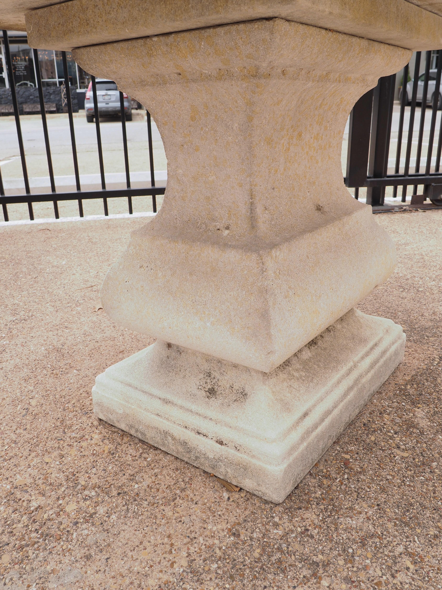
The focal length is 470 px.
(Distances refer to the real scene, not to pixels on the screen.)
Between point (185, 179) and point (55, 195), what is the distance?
2.44 meters

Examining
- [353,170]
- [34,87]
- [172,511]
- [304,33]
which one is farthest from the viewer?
[34,87]

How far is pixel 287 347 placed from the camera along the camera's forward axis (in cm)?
126

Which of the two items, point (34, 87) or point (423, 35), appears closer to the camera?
point (423, 35)

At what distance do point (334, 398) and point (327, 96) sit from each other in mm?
907

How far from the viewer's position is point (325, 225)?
57.9 inches

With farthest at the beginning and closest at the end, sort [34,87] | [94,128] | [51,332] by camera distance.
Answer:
[34,87] → [94,128] → [51,332]

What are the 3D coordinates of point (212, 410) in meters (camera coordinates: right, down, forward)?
(-0.02, 0.33, 1.37)

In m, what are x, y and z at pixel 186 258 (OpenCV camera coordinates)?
(-0.10, -0.11, 1.37)

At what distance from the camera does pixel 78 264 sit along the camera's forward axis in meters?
3.12

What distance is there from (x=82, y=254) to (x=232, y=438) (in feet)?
7.62

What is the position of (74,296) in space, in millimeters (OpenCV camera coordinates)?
(-809, 8, 2615)

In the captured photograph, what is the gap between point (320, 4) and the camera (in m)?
0.92

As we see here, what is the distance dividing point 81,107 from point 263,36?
1130 inches

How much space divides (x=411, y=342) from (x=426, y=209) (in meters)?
2.62

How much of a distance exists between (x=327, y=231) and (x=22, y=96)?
987 inches

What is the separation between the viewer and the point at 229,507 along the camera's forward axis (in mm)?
1239

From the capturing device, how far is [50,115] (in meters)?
22.1

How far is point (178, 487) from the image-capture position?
1310 mm

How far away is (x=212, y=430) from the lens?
133 cm

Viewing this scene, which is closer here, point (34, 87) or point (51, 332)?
point (51, 332)

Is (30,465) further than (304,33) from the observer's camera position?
Yes

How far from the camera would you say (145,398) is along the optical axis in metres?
1.48
